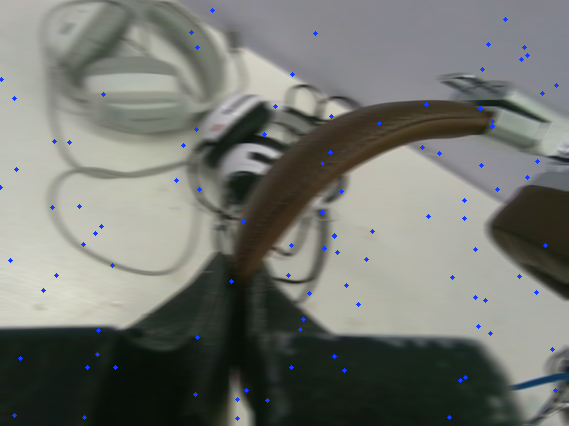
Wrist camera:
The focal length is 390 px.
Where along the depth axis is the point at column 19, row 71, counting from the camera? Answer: 41.9 centimeters
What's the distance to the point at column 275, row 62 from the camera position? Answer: 62.5 centimeters
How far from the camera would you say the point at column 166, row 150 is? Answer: 47.5 centimeters
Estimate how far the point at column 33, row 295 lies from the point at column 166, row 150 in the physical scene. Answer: 22.1 centimeters
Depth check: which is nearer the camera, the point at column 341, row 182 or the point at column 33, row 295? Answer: the point at column 33, row 295
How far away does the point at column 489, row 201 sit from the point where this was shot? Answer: 77.1 centimeters
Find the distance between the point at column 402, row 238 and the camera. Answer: 62.3 centimeters
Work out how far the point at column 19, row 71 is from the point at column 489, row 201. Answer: 79.6 centimeters
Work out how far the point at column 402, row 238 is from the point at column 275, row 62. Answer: 34.8 centimeters
